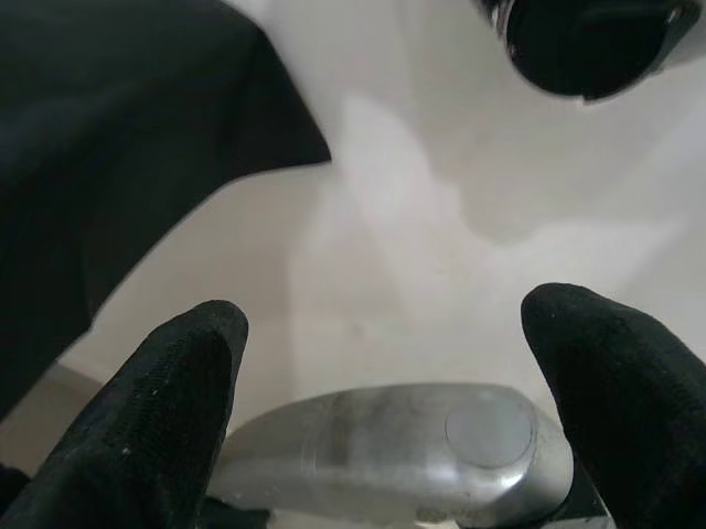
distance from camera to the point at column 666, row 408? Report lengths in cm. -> 6.1
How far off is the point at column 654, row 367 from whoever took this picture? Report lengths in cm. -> 6.6
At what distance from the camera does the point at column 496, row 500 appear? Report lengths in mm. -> 251
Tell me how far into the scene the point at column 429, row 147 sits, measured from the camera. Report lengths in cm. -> 36.2
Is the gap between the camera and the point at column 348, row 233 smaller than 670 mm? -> yep
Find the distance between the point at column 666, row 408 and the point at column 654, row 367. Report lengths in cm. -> 0.7
